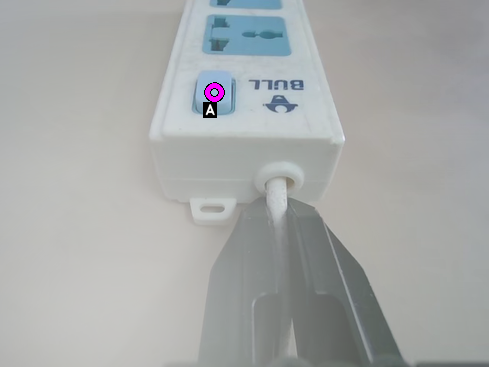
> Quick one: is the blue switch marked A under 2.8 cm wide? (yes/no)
Yes
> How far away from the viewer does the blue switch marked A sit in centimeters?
~9.5 cm
